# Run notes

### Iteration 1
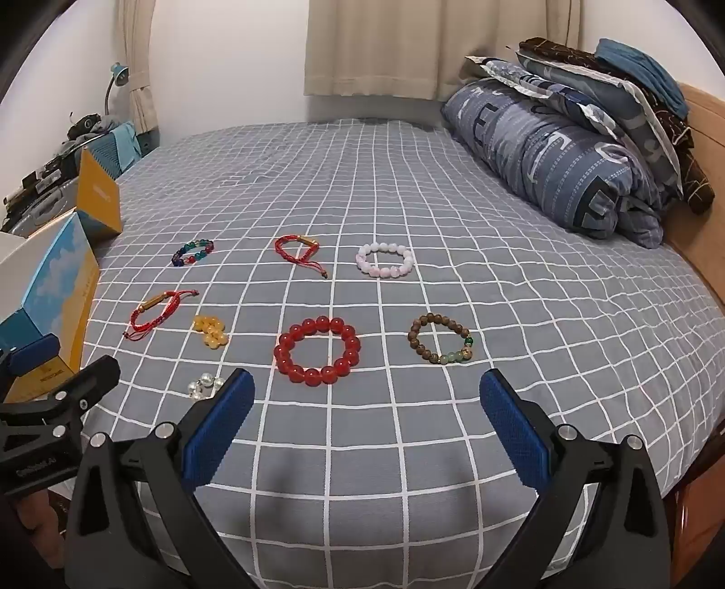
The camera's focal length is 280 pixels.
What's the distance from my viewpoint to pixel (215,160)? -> 788 mm.

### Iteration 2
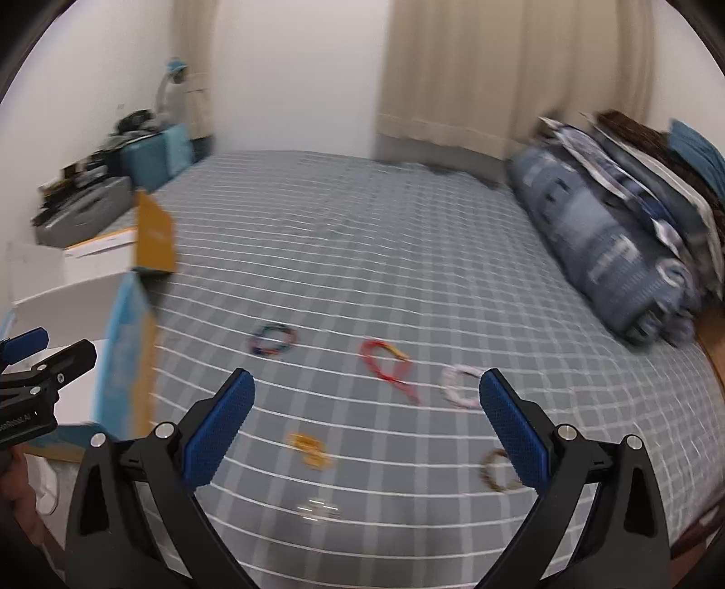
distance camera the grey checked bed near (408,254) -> 633 mm.
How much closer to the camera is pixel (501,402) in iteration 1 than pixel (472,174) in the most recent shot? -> 972 mm.
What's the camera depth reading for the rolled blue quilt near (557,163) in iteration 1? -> 432 mm.
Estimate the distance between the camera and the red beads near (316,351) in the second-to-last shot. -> 241 mm.
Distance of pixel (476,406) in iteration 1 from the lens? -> 201 mm.
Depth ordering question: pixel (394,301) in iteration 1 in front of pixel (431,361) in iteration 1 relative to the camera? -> No.
